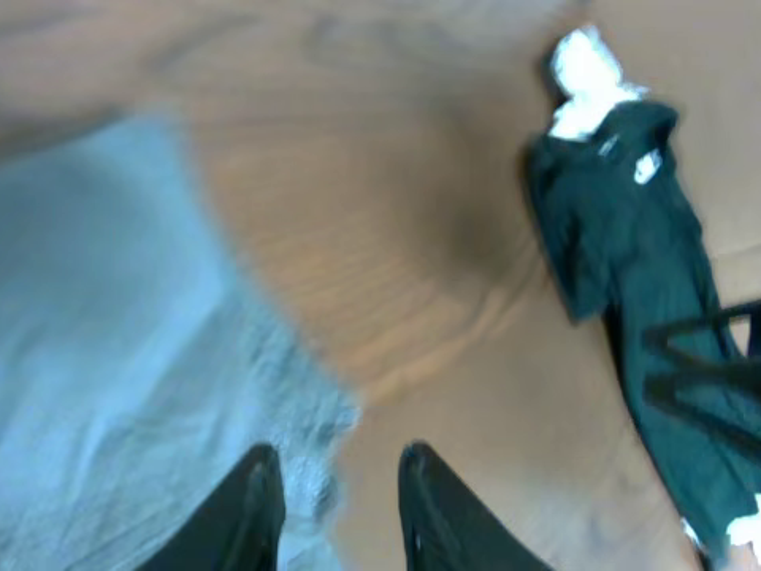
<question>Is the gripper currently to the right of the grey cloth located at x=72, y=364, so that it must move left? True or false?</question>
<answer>true</answer>
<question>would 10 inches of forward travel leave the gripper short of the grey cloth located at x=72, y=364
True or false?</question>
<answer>false</answer>
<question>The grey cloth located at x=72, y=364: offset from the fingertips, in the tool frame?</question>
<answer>4.9 inches left, then 2.6 inches down, then 5.0 inches forward</answer>
